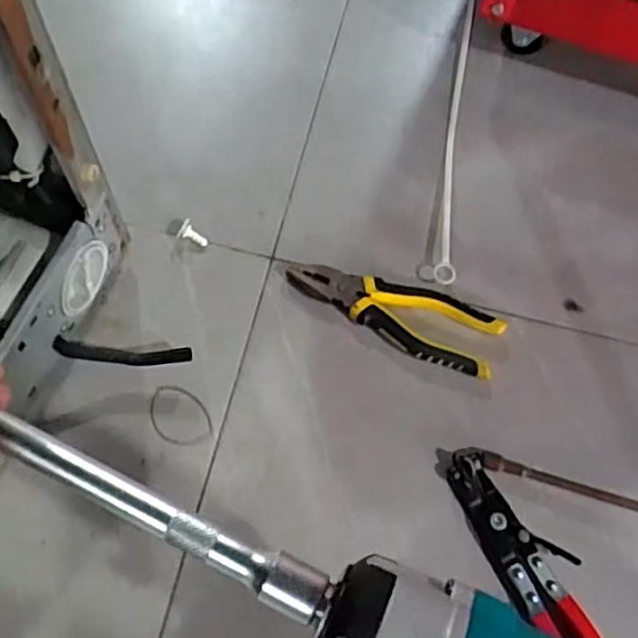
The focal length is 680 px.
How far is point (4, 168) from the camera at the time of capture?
1.539ft

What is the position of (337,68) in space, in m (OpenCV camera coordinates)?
(0.018, -0.242, 0.660)

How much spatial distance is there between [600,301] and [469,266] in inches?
4.79

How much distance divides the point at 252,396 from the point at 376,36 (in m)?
0.376

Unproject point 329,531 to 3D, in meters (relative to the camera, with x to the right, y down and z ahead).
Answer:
(0.008, 0.163, 0.524)

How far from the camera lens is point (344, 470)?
54.5 centimetres

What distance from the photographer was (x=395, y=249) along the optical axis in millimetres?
604

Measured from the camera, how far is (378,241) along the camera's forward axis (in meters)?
0.605

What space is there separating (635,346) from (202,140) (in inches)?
17.06

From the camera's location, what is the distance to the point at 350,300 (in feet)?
1.894

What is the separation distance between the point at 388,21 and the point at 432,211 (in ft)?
0.684

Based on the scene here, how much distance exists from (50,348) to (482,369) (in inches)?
13.43

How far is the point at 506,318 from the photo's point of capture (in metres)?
0.588

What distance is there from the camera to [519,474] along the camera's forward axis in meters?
0.537

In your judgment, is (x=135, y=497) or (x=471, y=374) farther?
(x=471, y=374)

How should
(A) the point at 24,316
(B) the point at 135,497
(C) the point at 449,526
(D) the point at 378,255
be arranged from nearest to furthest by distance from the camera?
(B) the point at 135,497 → (A) the point at 24,316 → (C) the point at 449,526 → (D) the point at 378,255

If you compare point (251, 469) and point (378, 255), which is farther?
point (378, 255)

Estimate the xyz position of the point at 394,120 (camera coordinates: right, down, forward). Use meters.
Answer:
(0.071, -0.186, 0.639)

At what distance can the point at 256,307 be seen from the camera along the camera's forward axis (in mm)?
588

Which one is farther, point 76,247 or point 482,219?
point 482,219

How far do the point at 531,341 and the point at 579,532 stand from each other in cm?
15.9

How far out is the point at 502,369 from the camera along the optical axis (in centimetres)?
57.2

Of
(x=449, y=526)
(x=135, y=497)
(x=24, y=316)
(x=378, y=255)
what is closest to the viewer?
(x=135, y=497)
